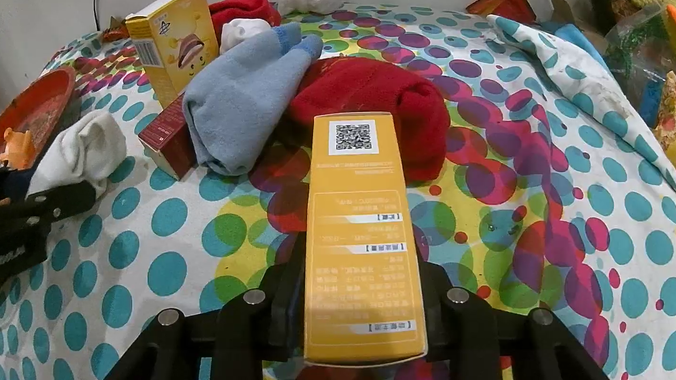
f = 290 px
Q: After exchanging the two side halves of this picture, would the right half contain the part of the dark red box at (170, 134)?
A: Yes.
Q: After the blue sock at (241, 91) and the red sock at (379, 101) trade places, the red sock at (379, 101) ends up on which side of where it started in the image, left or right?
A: Left.
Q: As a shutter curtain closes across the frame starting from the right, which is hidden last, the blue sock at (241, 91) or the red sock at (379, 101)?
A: The blue sock.
